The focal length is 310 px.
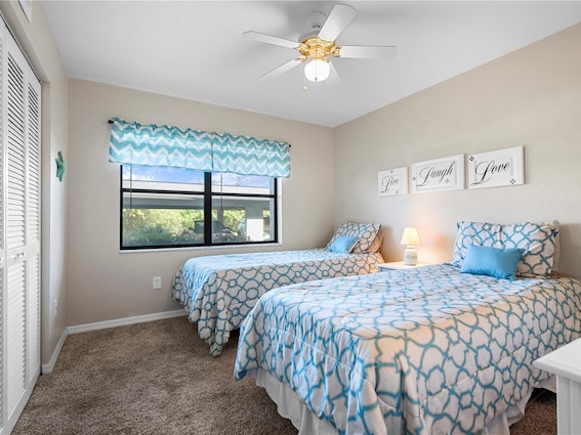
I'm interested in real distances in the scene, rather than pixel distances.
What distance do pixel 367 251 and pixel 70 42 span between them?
3441 millimetres

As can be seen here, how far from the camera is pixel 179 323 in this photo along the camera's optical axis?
10.6ft

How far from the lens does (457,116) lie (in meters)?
3.04

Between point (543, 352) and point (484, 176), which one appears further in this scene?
point (484, 176)

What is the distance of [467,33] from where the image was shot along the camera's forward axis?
91.8 inches

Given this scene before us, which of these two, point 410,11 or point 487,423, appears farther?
point 410,11

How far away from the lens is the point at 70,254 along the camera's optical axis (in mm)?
2991

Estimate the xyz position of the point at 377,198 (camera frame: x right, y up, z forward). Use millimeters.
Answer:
(1108, 246, 3908)

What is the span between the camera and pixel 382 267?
325cm

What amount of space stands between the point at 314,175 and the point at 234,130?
1.31 meters

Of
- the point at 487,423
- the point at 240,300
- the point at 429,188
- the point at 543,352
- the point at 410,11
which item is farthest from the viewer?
the point at 429,188

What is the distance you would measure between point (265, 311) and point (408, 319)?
811mm

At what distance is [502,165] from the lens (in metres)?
2.68

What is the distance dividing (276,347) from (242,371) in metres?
0.31

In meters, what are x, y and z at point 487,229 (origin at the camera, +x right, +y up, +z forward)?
(1.66, -0.10, 2.58)

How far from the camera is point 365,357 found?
1.15 metres

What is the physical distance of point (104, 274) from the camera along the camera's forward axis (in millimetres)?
3140

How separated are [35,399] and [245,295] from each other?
1.48 m

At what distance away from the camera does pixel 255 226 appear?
13.6 ft

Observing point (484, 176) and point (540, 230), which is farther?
point (484, 176)

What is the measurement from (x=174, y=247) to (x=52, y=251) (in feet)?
4.28

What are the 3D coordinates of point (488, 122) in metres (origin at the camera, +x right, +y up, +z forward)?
(1.81, 0.87, 2.80)

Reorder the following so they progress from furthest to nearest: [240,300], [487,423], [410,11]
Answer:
[240,300], [410,11], [487,423]
